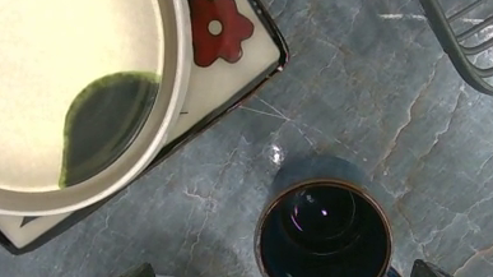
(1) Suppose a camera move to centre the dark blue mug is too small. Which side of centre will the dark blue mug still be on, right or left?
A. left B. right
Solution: B
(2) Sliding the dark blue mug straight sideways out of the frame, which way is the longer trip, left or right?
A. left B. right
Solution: A
